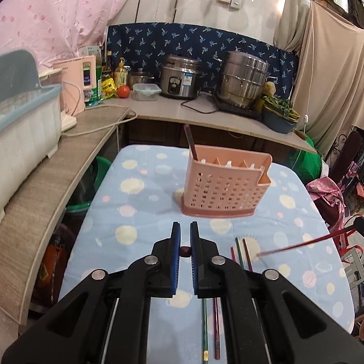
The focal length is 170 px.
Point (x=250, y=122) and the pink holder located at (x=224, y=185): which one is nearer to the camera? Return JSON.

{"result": "pink holder located at (x=224, y=185)"}

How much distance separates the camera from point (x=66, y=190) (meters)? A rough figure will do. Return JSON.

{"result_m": 0.30}

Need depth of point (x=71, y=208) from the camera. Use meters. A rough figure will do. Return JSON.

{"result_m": 0.52}

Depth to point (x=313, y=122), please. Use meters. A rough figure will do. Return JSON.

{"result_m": 1.09}

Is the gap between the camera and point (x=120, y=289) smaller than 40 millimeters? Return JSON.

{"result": false}

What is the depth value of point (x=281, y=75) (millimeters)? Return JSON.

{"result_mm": 932}

